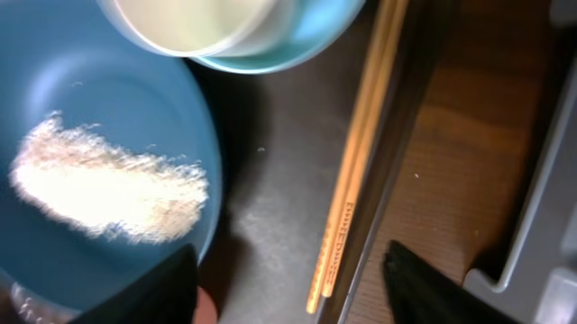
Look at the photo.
Input: How far off is the surface at 479,152 from whoever took this picture in meters?
Output: 0.182 meters, roughly.
Input: Is the surface at 349,231 more than 0.1 meters from where the picture was taken? Reply YES or NO.
Output: YES
Input: ok so the surface at 223,262 and the surface at 486,16, which one is further away from the camera in this shot
Output: The surface at 223,262, it's more distant.
Input: How far away does the surface at 405,225 sit from the point where this was shot in meters?
Output: 0.198 meters from the camera.
Input: The surface at 341,221 is how far from the camera in meters?
Output: Maybe 0.200 meters.
Input: How far is the surface at 555,188 from me, looking through this camera in meters?
Output: I'd say 0.164 meters.
